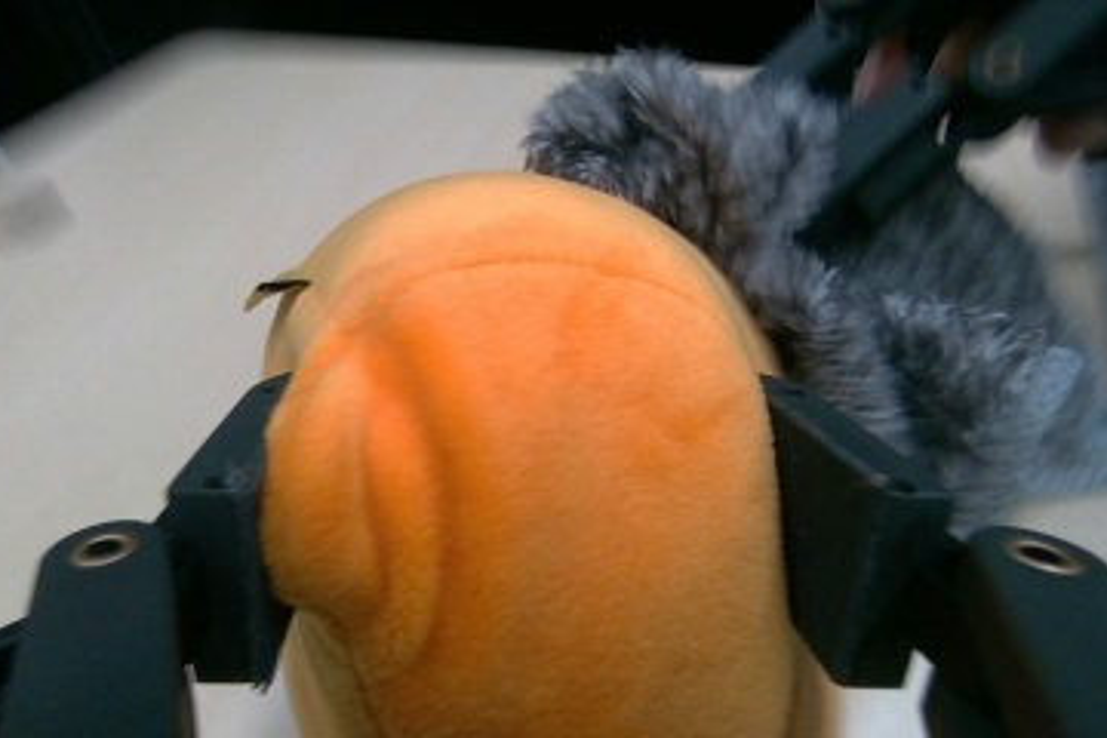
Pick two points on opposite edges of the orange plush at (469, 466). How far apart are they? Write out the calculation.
Real size ≈ 5.9 cm
Endpoints: (265, 480), (771, 446)
Apparent size = √((771 − 265)² + (480 − 446)²) = 507 px
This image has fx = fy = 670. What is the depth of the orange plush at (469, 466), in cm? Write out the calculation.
Distance from the camera = focal length × real size ÷ apparent size = 670 × 5.9 ÷ 507 = 7.8 cm
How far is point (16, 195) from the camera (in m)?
0.415
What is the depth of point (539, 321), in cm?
7.7
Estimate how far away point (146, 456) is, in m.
0.243
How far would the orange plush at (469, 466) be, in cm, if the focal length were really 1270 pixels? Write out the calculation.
Distance from the camera = focal length × real size ÷ apparent size = 1270 × 5.9 ÷ 507 = 14.8 cm
